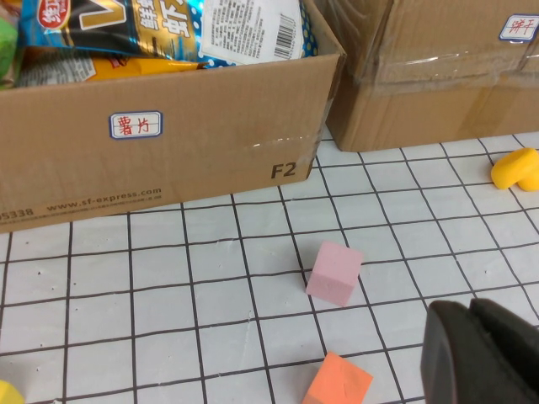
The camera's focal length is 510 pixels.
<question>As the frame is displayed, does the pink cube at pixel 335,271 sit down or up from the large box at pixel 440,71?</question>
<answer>down</answer>
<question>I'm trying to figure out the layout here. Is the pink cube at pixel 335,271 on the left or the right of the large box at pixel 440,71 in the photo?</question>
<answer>left</answer>
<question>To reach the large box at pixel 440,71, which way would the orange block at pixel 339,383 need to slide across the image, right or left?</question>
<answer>right</answer>
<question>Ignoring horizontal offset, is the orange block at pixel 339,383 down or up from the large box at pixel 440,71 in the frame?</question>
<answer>down</answer>
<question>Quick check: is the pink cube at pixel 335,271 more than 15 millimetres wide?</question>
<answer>yes</answer>
